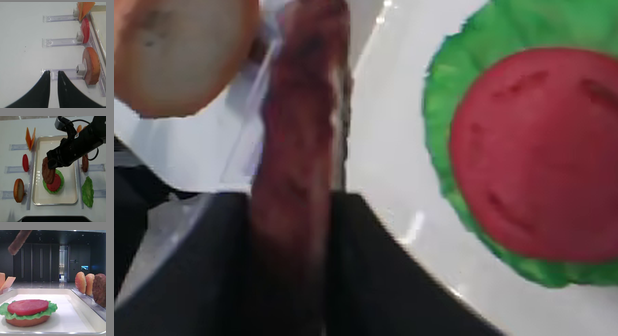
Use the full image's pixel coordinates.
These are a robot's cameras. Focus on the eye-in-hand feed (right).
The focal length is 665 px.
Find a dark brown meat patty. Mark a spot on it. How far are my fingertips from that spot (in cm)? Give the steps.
Where the fingertips would meet: pixel (286, 236), depth ≈ 12.2 cm
Dark brown meat patty: pixel (299, 134), depth ≈ 10.7 cm
Ahead = object depth - fingertip depth = 10.7 - 12.2 = -1.5 cm
Right of the fingertips ≈ 0.2 cm
Down from the fingertips ≈ -1.9 cm
Total distance = sqrt(ahead^2 + right^2 + down^2) = sqrt((-1.5)^2 + 0.2^2 + (-1.9)^2) = 2.4 cm
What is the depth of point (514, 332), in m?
0.286
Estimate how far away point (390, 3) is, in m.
0.331
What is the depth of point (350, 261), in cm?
9.3
